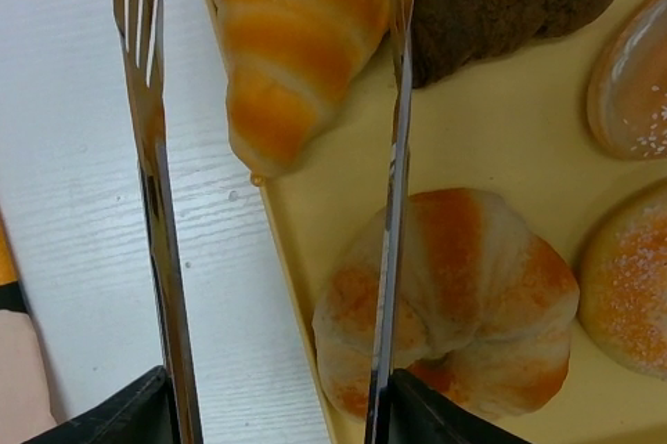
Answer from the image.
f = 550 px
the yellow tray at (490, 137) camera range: 22.8 cm.
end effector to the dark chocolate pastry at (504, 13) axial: 12.5 cm.
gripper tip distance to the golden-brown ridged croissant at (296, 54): 11.1 cm.
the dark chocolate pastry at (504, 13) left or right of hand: Right.
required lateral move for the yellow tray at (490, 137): Right.
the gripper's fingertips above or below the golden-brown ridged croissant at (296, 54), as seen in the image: Below.
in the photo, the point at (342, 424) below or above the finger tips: Below.
